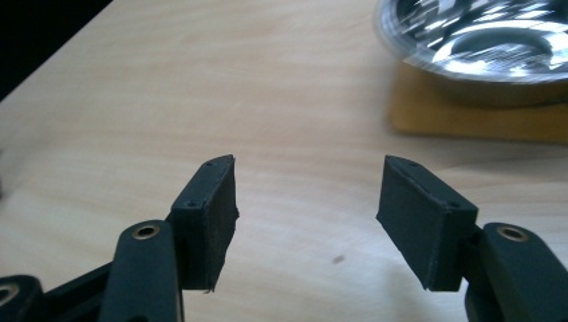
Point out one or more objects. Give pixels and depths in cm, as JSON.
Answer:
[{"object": "tan mat", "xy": [469, 114], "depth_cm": 16.6}]

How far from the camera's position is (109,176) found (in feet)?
0.826

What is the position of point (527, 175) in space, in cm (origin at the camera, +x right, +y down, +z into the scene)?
(11.8, 0.7, 14.0)

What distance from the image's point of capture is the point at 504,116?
0.520 ft

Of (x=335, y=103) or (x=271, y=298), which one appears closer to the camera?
(x=271, y=298)

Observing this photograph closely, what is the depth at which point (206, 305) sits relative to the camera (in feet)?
0.512

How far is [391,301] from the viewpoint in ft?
0.421

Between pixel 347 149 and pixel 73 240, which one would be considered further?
pixel 73 240

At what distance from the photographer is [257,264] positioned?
0.160 m

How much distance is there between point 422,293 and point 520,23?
177mm

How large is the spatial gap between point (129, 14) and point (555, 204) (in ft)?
2.047

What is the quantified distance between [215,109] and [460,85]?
18.6 centimetres

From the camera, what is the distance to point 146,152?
25.4 cm

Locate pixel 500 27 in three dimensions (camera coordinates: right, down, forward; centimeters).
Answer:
(13.9, -8.5, 18.5)

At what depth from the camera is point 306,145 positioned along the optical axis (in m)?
0.197

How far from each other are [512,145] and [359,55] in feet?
0.419

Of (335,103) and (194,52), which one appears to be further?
(194,52)

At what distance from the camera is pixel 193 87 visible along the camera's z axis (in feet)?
0.953
